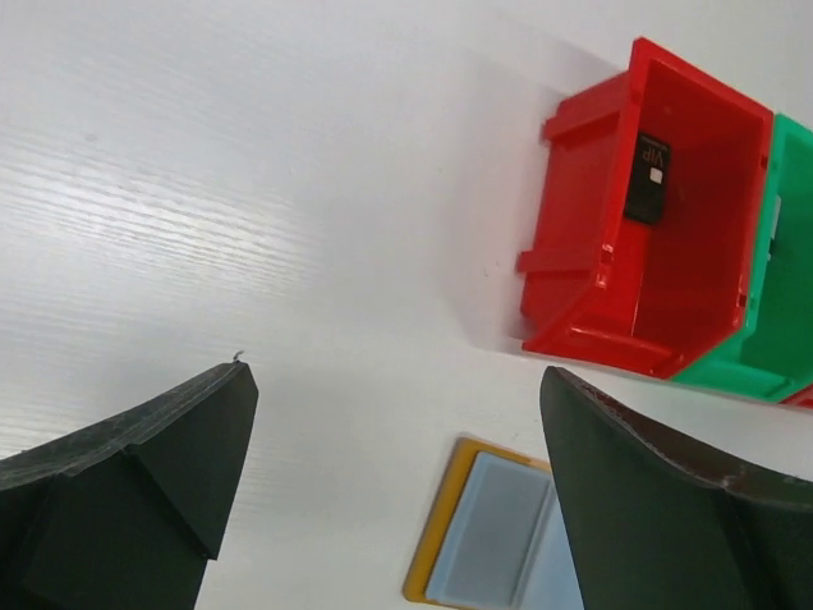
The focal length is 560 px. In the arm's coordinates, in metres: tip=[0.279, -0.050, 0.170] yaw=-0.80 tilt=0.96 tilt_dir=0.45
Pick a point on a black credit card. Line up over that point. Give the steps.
Black credit card: at (646, 175)
Where the gripper would land: (283, 342)
Offset right in the image ≈ 0.250 m
Offset up in the image ≈ 0.114 m
Image right, in the arm's axes = (cos(yaw), sin(yaw)) = (cos(-0.80), sin(-0.80)) = (0.697, -0.717)
Image up, in the arm's axes = (-sin(yaw), cos(yaw)) = (0.717, 0.697)
Move = offset right * image right + offset up * image up = 0.250 * (0.697, -0.717) + 0.114 * (0.717, 0.697) = (0.256, -0.100) m
Goal = tip + move = (0.279, -0.050) + (0.256, -0.100) = (0.535, -0.150) m
Length of the move = sqrt(0.256^2 + (-0.100)^2) = 0.275 m
Already lined up (within 0.02 m)? 0.275 >= 0.02, so no
